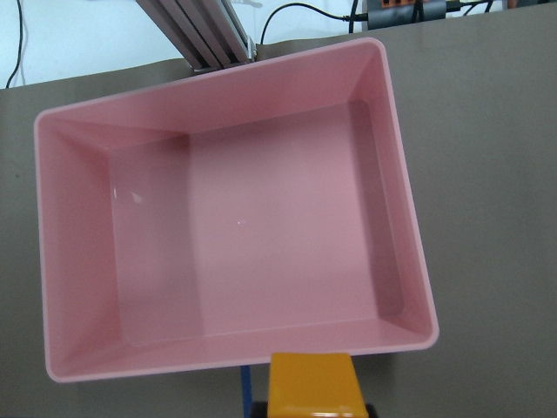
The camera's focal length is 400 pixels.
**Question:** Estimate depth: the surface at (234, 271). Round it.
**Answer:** approximately 42 cm

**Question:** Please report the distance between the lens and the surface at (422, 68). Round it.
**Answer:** approximately 41 cm

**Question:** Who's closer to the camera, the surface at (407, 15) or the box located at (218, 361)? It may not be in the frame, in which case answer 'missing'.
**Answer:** the box located at (218, 361)

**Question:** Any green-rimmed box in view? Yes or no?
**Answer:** no

